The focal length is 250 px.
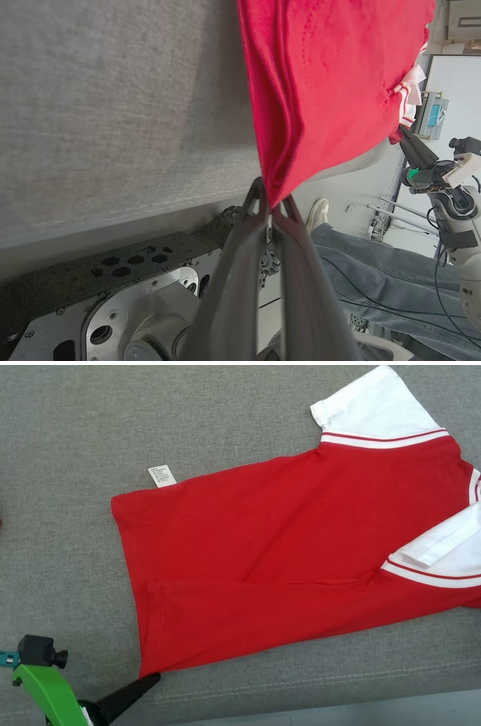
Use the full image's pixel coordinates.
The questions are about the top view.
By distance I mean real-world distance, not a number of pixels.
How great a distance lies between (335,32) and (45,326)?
16.06 inches

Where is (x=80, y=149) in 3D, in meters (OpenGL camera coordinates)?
(-0.051, 0.010, -0.081)

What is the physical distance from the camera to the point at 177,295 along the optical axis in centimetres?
38.6

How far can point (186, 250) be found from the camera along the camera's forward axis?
470 mm

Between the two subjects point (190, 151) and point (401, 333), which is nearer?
point (190, 151)

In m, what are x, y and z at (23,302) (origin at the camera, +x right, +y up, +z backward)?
(-0.260, -0.146, -0.300)

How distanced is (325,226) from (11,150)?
1146 mm

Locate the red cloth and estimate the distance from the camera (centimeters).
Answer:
(334, 75), 12.9 centimeters

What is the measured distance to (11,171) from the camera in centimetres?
7.1

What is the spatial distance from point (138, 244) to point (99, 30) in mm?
448

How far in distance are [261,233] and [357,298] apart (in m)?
0.798

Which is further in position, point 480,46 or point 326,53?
point 480,46

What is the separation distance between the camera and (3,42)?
0.055 metres

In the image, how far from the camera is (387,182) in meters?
2.834

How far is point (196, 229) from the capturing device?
0.576 meters

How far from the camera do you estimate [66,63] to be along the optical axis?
0.066m

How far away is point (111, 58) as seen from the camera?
0.073 meters

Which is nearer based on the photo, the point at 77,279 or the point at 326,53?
the point at 326,53
